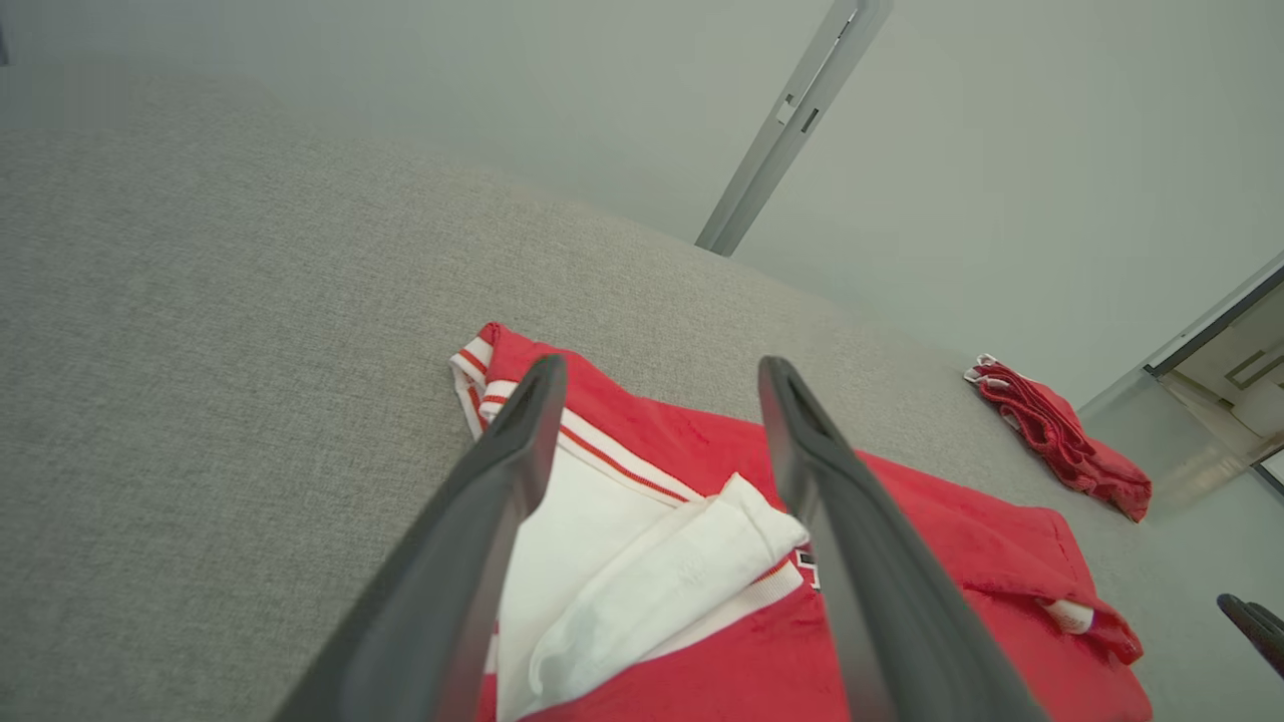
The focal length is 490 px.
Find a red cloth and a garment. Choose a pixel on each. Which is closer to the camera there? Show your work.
Red cloth: at (1094, 469), depth ≈ 43.6 cm
Garment: at (746, 665), depth ≈ 19.0 cm
Depths: 19.0 < 43.6
Closer to the camera: garment
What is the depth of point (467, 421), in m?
0.218
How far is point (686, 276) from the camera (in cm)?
41.5
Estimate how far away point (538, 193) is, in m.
0.428
